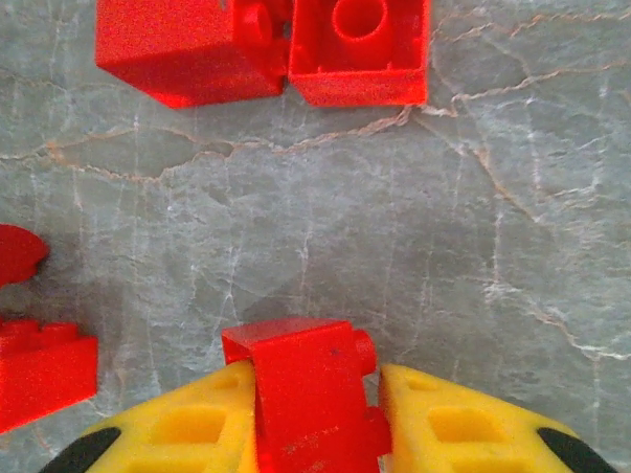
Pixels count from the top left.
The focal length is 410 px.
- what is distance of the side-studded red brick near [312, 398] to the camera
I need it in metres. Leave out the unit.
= 0.079
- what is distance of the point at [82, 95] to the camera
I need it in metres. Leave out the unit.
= 0.143
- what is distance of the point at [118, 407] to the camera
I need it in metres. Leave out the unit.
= 0.131
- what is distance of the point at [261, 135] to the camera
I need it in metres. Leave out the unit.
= 0.122
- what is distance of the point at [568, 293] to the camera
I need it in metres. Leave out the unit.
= 0.096
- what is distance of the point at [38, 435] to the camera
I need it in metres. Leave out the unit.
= 0.140
